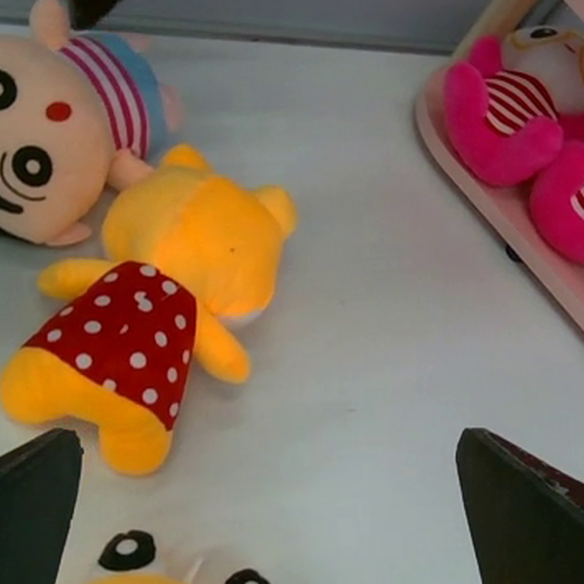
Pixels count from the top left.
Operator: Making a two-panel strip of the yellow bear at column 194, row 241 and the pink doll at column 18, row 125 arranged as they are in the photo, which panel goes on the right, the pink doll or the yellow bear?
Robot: the yellow bear
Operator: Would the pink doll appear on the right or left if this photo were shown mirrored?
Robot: right
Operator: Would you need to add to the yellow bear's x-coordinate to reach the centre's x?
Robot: yes
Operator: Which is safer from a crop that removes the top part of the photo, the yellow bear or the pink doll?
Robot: the yellow bear
